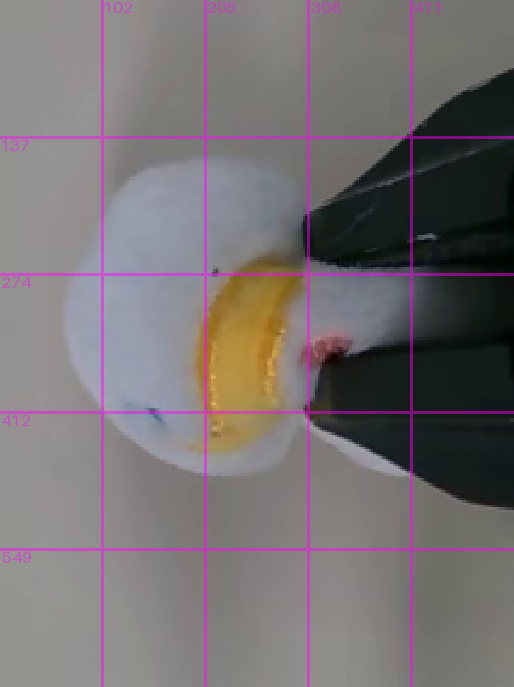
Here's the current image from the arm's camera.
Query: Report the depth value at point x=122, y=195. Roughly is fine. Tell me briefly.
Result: 4 in.
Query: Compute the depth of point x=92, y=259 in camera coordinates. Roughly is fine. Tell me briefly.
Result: Point x=92, y=259 sits about 4 in away.
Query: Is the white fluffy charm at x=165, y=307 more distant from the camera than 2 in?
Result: yes
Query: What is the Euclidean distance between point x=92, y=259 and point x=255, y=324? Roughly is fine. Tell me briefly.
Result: Somewhere around 1 in.
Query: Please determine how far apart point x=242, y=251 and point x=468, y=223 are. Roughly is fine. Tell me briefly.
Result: That's roughly 1 in.
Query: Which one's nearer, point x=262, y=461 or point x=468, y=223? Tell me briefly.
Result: Point x=468, y=223.
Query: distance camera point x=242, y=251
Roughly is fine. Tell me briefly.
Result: Roughly 3 in.
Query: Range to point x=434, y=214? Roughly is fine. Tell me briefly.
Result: Point x=434, y=214 sits about 3 in away.
